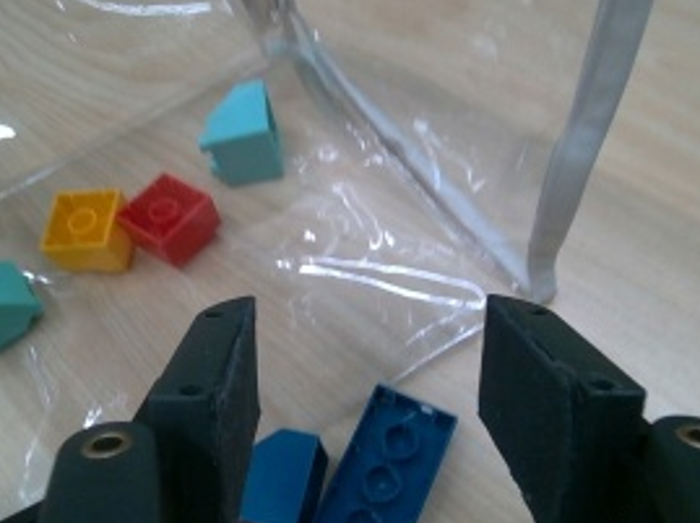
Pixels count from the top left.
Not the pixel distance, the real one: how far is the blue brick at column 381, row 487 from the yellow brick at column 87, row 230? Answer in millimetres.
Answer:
About 164 mm, straight-line.
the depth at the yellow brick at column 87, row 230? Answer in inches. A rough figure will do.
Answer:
It's roughly 10 in from the lens.
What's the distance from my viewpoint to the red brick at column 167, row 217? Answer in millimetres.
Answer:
Approximately 243 mm.
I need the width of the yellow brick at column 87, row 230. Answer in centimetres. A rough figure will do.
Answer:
Probably around 4 cm.
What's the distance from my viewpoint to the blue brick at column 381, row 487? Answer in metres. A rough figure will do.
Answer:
Estimated at 0.19 m.
